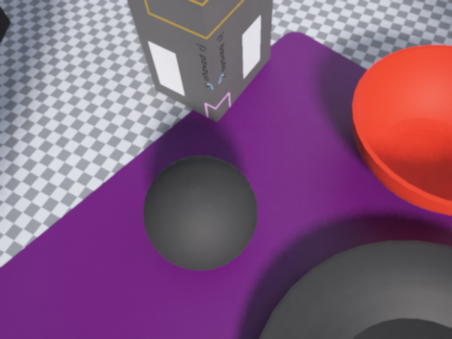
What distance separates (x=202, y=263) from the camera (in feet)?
0.678

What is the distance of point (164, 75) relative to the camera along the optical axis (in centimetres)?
29.3

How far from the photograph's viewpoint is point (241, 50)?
27.7 cm

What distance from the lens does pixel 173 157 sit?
0.289m

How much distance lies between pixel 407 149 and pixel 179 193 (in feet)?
0.568

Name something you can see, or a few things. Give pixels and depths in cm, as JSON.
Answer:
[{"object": "ball", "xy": [200, 212], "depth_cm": 19.6}]

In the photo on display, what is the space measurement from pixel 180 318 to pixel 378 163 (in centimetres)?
14.7

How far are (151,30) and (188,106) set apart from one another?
0.227ft

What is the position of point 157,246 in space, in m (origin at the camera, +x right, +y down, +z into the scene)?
(-0.038, 0.042, 0.212)

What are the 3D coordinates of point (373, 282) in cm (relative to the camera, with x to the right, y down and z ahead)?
(8.5, 6.5, 22.3)

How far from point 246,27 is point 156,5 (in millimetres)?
66

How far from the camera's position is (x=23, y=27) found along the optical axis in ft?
1.220

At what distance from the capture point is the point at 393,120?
285mm

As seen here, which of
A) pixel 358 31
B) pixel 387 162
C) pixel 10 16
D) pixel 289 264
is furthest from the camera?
pixel 10 16

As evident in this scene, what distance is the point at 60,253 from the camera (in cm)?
25.6

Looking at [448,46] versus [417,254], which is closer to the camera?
[417,254]

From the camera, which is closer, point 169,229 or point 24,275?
point 169,229

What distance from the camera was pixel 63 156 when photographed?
295 millimetres
